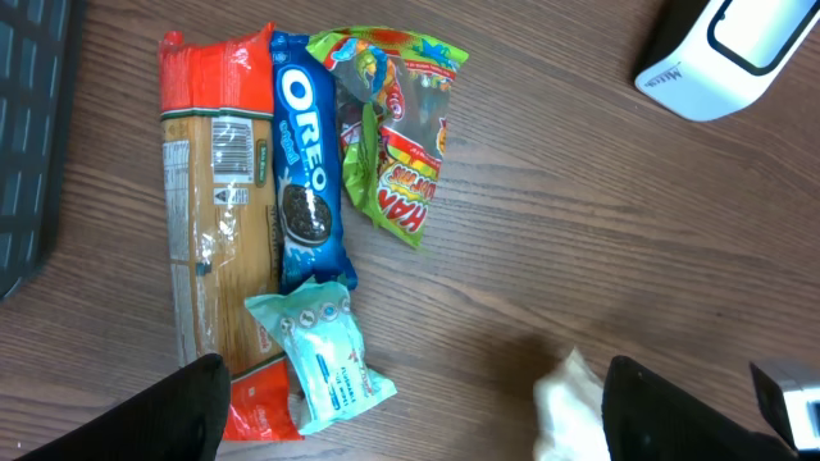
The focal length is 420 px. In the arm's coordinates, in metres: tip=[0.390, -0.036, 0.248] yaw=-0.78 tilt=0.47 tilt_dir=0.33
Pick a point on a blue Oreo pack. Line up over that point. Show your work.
Blue Oreo pack: at (305, 145)
Spot straight below the gripper: (344, 263)
Gap right in the image: about -0.029 m
Gap up in the image: about 0.086 m
Image right, in the arm's axes = (cos(yaw), sin(yaw)) = (cos(-0.78), sin(-0.78)) = (0.711, -0.703)
Image up, in the arm's axes = (-sin(yaw), cos(yaw)) = (0.703, 0.711)
Move = gap right * image right + gap up * image up = -0.029 * (0.711, -0.703) + 0.086 * (0.703, 0.711) = (0.040, 0.082) m
Target = tip + move = (0.390, -0.036) + (0.040, 0.082) = (0.430, 0.046) m
Distance to move = sqrt(0.040^2 + 0.082^2) = 0.091 m
Lined up already (within 0.02 m)? 0.091 >= 0.02, so no
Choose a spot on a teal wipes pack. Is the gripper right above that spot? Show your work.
Teal wipes pack: at (305, 318)
Spot straight below the gripper: (344, 263)
Gap right in the image: about -0.029 m
Gap up in the image: about -0.036 m
Image right, in the arm's axes = (cos(yaw), sin(yaw)) = (cos(-0.78), sin(-0.78)) = (0.711, -0.703)
Image up, in the arm's axes = (-sin(yaw), cos(yaw)) = (0.703, 0.711)
Move = gap right * image right + gap up * image up = -0.029 * (0.711, -0.703) + (-0.036) * (0.703, 0.711) = (-0.046, -0.005) m
Target = tip + move = (0.390, -0.036) + (-0.046, -0.005) = (0.344, -0.041) m
Distance to move = sqrt((-0.046)^2 + (-0.005)^2) = 0.046 m
Lined up (within 0.02 m)? 0.046 >= 0.02, so no
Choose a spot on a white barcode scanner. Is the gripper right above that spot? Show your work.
White barcode scanner: at (727, 42)
Spot straight below the gripper: (344, 263)
Gap right in the image: about 0.299 m
Gap up in the image: about 0.179 m
Image right, in the arm's axes = (cos(yaw), sin(yaw)) = (cos(-0.78), sin(-0.78)) = (0.711, -0.703)
Image up, in the arm's axes = (-sin(yaw), cos(yaw)) = (0.703, 0.711)
Move = gap right * image right + gap up * image up = 0.299 * (0.711, -0.703) + 0.179 * (0.703, 0.711) = (0.338, -0.083) m
Target = tip + move = (0.390, -0.036) + (0.338, -0.083) = (0.728, -0.119) m
Distance to move = sqrt(0.338^2 + (-0.083)^2) = 0.348 m
Lined up (within 0.02 m)? 0.348 >= 0.02, so no
